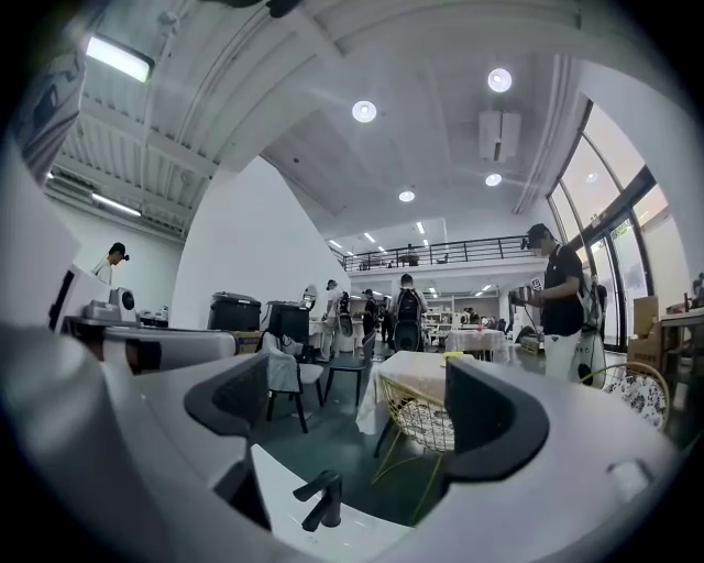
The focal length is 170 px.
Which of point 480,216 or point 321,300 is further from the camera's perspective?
point 480,216

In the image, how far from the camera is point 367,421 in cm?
80.2

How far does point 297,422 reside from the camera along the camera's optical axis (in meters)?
1.05

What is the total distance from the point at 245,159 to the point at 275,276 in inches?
70.66

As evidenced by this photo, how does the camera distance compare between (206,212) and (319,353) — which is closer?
(206,212)

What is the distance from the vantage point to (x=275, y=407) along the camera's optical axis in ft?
3.95

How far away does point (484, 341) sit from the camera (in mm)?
1795

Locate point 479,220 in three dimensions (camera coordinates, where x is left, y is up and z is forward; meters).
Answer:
(-4.385, 2.016, 4.902)

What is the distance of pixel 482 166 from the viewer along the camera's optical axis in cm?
361.4

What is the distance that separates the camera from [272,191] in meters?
2.63

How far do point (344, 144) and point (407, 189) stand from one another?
2.59m

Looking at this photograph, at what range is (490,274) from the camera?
419.8cm

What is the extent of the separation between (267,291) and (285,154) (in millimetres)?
4714

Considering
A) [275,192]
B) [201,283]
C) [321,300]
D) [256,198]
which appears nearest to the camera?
[201,283]

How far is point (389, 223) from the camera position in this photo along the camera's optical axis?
6504 millimetres

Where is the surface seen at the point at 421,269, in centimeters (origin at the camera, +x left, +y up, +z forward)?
(-227.6, 25.3, 541.5)

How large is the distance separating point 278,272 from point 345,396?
2.17 m

